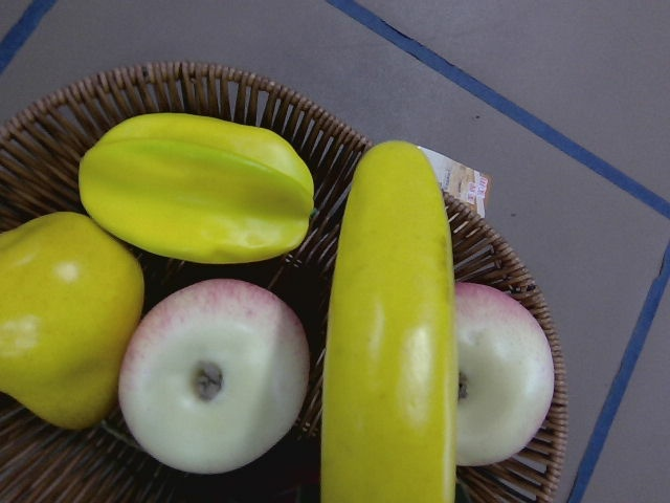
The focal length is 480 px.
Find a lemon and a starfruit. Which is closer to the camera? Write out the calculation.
Lemon: at (63, 315), depth ~ 18.2 cm
Starfruit: at (194, 189), depth ~ 20.4 cm
Depths: 18.2 < 20.4
Closer: lemon
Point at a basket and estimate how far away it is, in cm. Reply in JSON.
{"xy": [210, 84], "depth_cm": 23.4}
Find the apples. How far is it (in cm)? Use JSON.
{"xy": [215, 377], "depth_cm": 18.5}
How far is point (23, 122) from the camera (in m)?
0.216
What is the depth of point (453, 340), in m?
0.132
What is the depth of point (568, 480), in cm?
29.1
